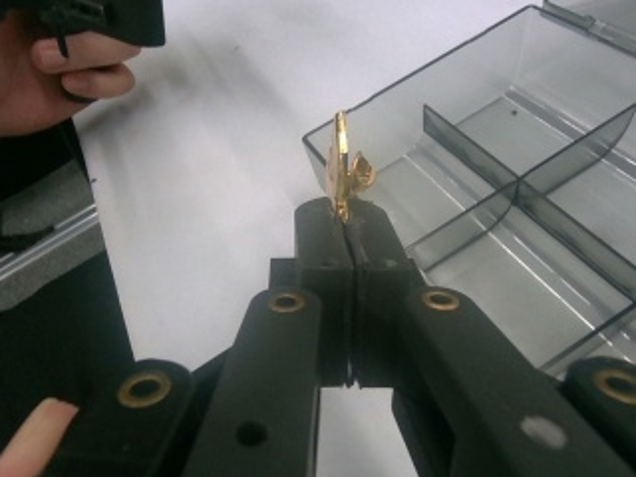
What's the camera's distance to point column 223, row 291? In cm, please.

20.1 cm

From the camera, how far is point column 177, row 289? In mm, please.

208 mm

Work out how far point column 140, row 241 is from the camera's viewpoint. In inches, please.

9.1 in

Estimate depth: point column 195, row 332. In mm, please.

192 mm

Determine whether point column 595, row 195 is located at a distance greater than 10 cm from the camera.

yes

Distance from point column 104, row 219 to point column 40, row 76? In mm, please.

92 mm

